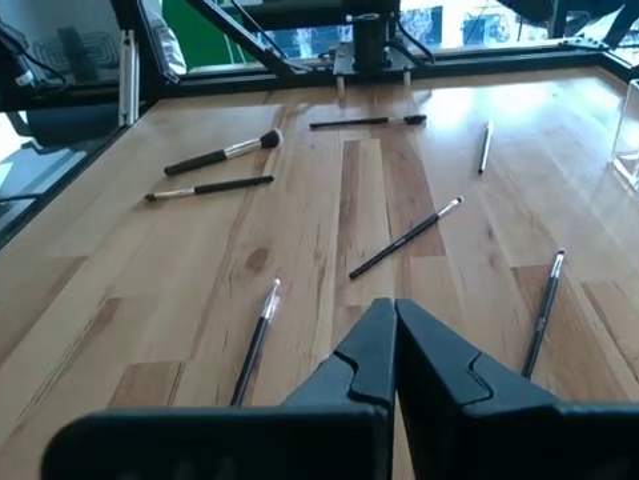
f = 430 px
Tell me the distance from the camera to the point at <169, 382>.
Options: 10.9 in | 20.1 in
10.9 in
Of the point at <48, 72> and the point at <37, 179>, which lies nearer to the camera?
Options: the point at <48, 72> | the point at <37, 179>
the point at <37, 179>
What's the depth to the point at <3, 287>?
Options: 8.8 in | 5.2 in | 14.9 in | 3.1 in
14.9 in
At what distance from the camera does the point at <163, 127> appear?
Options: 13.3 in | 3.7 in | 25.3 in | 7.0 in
25.3 in
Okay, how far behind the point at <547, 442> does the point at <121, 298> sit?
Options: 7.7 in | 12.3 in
12.3 in
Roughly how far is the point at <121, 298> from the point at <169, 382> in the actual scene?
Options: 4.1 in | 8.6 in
4.1 in
